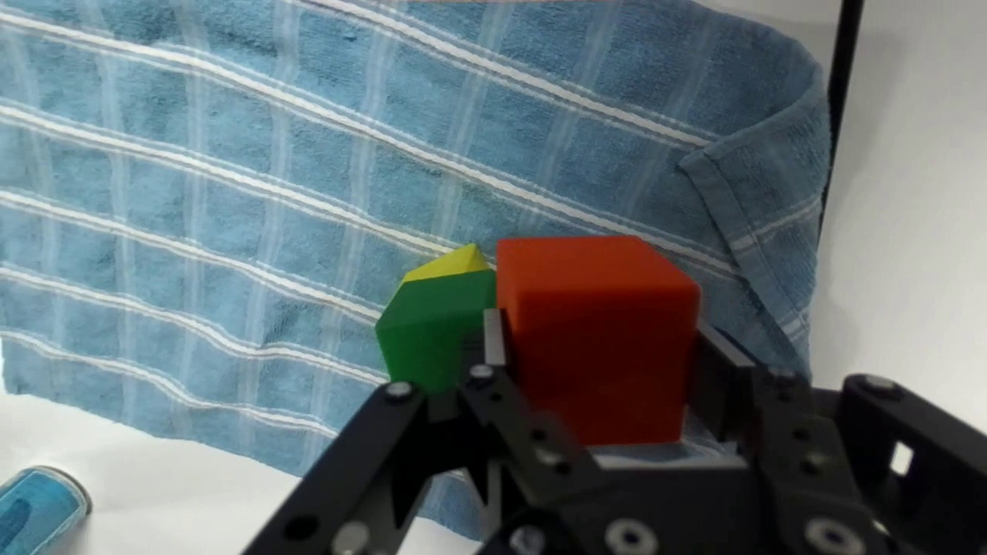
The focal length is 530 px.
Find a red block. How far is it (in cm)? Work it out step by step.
Location: (597, 301)
Opposite edges: (511, 342), (694, 338)
Apparent size = √((694 − 511)² + (342 − 338)²) = 183 px
Real size ≈ 4.9 cm
Depth = focal length × real size / apparent size = 530 × 4.9 / 183 = 14.2 cm
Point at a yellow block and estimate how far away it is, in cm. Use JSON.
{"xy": [464, 260], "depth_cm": 29.3}
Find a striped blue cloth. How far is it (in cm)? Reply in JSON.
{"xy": [262, 147], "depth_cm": 30.4}
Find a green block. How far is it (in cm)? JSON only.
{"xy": [433, 313], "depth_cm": 22.9}
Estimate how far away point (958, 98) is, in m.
0.251
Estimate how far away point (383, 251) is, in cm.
32.0
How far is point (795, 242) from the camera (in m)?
0.281
